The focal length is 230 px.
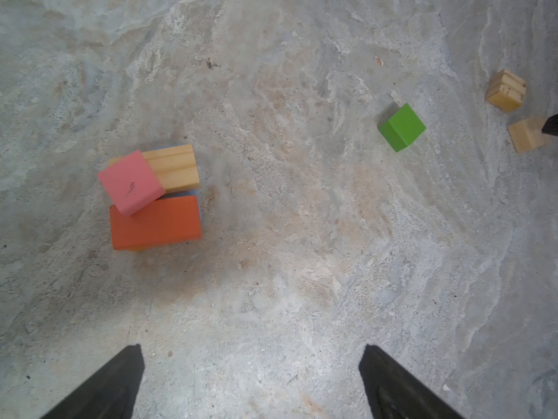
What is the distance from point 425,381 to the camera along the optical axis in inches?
8.77

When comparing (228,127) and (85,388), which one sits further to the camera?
(228,127)

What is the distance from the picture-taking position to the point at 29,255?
6.16 inches

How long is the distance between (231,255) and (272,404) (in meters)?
0.117

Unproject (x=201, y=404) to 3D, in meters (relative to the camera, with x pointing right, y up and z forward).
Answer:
(-0.061, -0.143, 0.171)

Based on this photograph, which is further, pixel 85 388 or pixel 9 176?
pixel 9 176

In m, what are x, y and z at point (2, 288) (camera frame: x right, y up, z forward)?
(-0.205, -0.054, 0.148)

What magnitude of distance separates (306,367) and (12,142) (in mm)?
295

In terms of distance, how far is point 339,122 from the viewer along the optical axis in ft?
0.806

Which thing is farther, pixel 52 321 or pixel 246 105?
pixel 246 105

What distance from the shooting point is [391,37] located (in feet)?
0.917

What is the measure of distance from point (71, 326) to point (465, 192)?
1.244ft

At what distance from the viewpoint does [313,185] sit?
227 millimetres

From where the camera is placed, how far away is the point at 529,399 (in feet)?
0.813

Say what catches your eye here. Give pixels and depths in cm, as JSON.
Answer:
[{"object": "green cube", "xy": [401, 126], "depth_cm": 24.4}, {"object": "pink block", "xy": [129, 183], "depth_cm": 14.4}, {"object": "wood block tower", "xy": [153, 203], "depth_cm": 15.9}, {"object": "grooved tan block", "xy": [178, 165], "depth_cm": 16.8}, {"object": "orange block", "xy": [161, 224], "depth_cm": 15.8}]

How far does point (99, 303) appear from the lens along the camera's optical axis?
16.4 centimetres

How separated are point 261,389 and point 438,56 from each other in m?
0.366

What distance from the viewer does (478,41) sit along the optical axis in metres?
0.310
